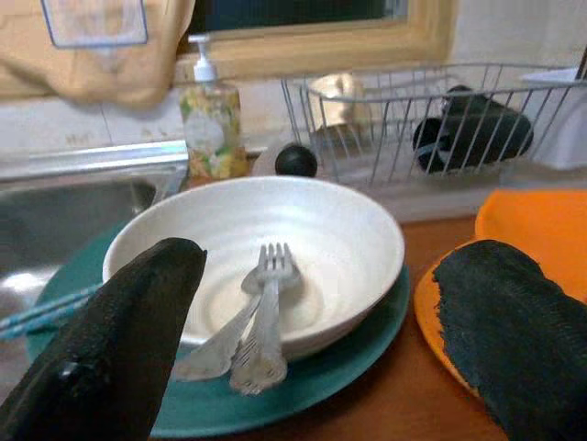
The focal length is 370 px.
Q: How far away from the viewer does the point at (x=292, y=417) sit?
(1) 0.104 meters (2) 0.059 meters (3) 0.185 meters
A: 3
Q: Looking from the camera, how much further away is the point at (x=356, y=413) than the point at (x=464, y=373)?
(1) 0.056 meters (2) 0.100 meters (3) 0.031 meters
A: 2
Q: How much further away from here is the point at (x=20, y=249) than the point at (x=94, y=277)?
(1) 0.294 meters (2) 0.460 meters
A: 1
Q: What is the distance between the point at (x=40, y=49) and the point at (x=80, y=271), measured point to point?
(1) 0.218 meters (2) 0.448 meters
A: 2
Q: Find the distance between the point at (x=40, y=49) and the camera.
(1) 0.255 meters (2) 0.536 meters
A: 2
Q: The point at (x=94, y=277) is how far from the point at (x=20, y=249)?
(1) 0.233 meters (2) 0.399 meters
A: 2
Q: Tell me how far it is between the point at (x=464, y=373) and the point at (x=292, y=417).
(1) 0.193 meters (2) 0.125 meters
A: 2
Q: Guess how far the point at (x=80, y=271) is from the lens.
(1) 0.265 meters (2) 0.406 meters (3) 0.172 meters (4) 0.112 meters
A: 1
